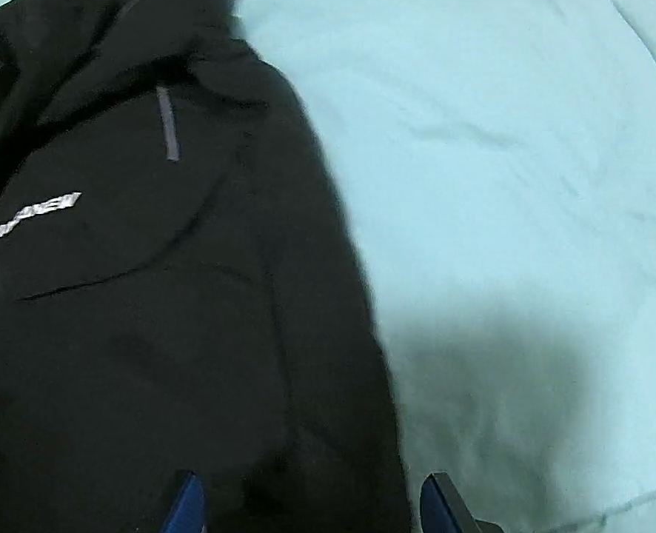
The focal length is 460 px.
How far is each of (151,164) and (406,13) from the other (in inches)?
7.10

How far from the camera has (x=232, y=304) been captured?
7.19 inches

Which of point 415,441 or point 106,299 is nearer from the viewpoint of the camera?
point 415,441

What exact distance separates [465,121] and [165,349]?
17.8 centimetres

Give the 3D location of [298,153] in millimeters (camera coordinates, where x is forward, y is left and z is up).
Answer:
(207, 13, 53)

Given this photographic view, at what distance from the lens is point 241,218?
200mm

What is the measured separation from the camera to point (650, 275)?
17.6 centimetres

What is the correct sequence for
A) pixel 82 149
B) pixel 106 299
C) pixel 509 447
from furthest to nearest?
pixel 82 149
pixel 106 299
pixel 509 447

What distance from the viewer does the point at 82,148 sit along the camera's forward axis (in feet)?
0.820

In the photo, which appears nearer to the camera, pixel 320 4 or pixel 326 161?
pixel 326 161

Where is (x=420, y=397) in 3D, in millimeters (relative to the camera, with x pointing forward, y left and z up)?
(167, -36, -49)

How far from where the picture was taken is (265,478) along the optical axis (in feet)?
0.484

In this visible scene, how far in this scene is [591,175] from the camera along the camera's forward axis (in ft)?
0.650

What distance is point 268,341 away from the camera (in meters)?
0.172

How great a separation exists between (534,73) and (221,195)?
0.595ft

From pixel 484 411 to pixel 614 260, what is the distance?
96 mm

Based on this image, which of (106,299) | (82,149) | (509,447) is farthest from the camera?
(82,149)

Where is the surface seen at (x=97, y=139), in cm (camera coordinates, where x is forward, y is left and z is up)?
(25.0, 13.8, 8.5)

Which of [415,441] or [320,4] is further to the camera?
[320,4]

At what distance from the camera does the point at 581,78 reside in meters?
0.218

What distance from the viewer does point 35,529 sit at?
0.475 ft

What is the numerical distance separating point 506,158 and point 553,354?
0.097m

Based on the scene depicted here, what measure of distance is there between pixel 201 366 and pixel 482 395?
0.110m
